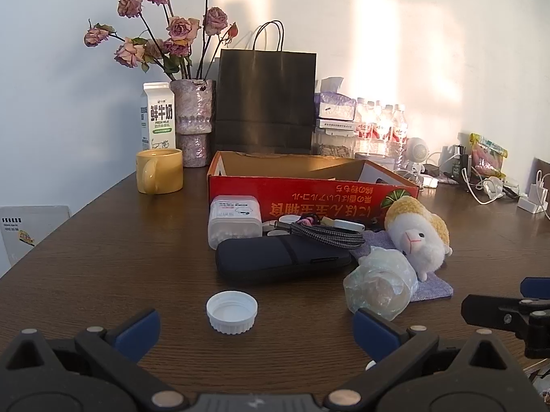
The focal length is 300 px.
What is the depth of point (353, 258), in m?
0.346
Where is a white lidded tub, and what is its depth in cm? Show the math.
Position in the image: (235, 219)
Edge pixels: (208, 222), (262, 222)
Size in pixels = 262 - 208 = 54 px
True size ≈ 6.1 cm
Depth = focal length * true size / size in pixels = 300 * 6.1 / 54 = 33.9 cm
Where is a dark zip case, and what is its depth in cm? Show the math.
Position in the image: (283, 260)
Edge pixels: (216, 264), (349, 251)
Size in pixels = sqrt((349 - 216)^2 + (264 - 251)^2) = 134 px
True size ≈ 14.0 cm
Depth = focal length * true size / size in pixels = 300 * 14.0 / 134 = 31.3 cm
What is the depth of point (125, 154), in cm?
86.6
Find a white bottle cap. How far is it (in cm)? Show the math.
Position in the image: (232, 311)
Edge pixels: (206, 312), (257, 312)
Size in pixels = 257 - 206 = 51 px
True size ≈ 4.0 cm
Depth = focal length * true size / size in pixels = 300 * 4.0 / 51 = 23.5 cm
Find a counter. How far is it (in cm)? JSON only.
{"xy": [97, 250], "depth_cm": 34.4}
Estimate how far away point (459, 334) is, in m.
0.222
